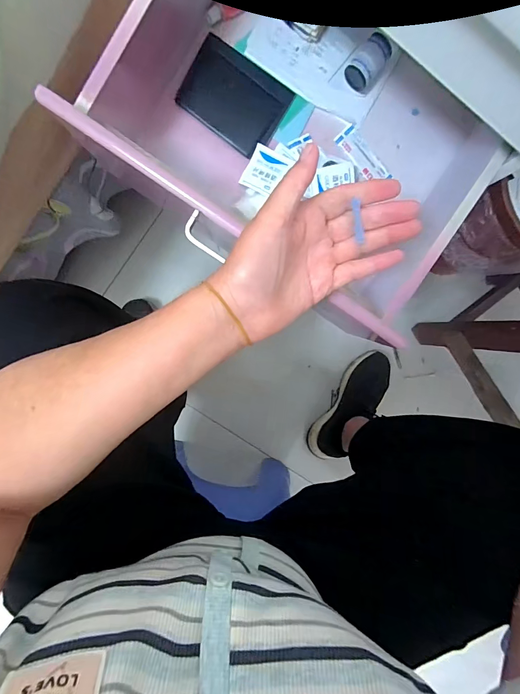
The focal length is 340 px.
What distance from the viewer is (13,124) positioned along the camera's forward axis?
30.9 cm

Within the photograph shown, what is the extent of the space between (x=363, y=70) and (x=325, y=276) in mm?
277

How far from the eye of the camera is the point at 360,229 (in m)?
0.254

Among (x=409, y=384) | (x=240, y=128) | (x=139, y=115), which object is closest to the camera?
(x=139, y=115)

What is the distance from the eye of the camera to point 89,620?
18.6 cm

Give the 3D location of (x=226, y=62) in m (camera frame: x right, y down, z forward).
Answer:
(-0.037, -0.319, 0.387)

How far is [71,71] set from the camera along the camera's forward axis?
0.321 m

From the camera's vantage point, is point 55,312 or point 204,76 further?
point 204,76

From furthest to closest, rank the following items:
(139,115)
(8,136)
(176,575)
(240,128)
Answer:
(240,128) → (139,115) → (8,136) → (176,575)

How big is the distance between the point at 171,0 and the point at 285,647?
0.529 meters

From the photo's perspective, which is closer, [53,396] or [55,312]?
[53,396]

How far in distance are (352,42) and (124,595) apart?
549mm

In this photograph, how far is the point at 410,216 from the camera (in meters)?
0.248

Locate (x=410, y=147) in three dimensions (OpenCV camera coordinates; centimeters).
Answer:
(18.4, -24.3, 42.0)

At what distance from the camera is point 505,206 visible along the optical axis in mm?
471

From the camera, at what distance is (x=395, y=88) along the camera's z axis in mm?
401

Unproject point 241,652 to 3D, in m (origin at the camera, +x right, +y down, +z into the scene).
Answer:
(-0.010, 0.167, 0.189)

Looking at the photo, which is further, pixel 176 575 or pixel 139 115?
pixel 139 115

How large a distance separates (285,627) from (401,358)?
0.662m

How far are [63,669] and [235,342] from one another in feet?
0.609

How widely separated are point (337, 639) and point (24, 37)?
0.481 meters

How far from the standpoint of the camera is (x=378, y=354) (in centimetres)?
72.4

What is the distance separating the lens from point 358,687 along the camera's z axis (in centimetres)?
17.8
